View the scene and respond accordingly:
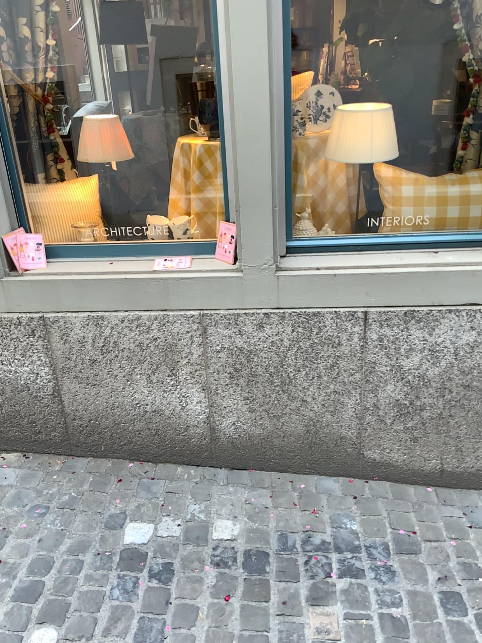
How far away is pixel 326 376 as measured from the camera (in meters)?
2.10

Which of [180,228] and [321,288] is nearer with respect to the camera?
[321,288]

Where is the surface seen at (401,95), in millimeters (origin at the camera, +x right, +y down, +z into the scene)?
(915, -1238, 3014)

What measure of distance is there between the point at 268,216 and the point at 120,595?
53.8 inches

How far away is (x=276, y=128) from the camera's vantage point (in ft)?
6.14

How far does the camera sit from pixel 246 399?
216 centimetres

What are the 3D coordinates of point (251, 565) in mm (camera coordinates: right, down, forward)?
(38, 867, 1843)

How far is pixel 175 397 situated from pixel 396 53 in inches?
90.7

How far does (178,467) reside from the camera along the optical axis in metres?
2.28

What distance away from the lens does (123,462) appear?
229 cm

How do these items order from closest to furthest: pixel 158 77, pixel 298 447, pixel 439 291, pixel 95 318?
1. pixel 439 291
2. pixel 95 318
3. pixel 298 447
4. pixel 158 77

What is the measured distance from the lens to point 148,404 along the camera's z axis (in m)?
2.21

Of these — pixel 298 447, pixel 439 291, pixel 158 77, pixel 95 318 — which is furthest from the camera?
pixel 158 77

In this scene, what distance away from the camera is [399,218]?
2.08 meters

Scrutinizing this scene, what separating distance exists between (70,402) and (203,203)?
1021mm

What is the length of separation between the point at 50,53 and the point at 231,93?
921mm

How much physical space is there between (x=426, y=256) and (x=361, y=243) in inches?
9.6

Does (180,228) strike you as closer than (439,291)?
No

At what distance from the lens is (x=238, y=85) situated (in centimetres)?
172

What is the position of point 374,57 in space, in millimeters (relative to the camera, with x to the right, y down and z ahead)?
(792, -1516, 3148)

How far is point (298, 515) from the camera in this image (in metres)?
2.06

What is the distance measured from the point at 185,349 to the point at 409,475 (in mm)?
1078

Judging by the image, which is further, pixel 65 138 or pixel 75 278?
pixel 65 138
